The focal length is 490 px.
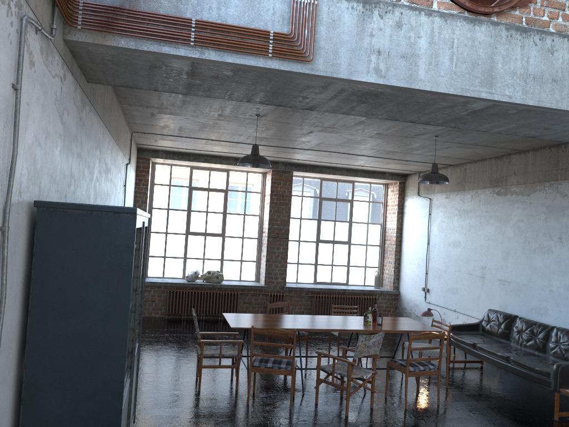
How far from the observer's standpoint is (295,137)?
28.9ft

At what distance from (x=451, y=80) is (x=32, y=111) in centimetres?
311

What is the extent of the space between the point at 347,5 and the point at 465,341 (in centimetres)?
635

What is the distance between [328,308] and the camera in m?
12.3

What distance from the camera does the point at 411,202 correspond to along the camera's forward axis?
12608mm

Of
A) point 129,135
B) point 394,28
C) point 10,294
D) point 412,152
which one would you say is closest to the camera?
point 10,294

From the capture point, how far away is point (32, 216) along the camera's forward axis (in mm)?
2934

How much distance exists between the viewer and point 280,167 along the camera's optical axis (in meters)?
12.2

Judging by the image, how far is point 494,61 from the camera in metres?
4.15

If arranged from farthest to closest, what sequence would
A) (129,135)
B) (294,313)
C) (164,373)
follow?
(294,313) > (129,135) > (164,373)

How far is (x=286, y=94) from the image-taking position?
440 centimetres

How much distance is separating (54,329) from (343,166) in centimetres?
999

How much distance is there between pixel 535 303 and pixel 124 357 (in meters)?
7.37

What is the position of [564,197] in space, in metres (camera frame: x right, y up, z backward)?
(4.40, 0.25, -7.75)

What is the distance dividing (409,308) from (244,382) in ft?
21.0

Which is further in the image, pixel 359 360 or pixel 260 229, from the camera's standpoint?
pixel 260 229

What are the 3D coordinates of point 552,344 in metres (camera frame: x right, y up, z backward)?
(3.94, -1.93, -7.25)

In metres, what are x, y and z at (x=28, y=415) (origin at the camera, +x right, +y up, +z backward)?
(-1.45, -1.14, -2.79)

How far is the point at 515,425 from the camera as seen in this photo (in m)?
6.09

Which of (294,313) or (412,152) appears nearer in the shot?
(412,152)

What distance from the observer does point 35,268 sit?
2.81 meters

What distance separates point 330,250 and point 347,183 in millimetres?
1884
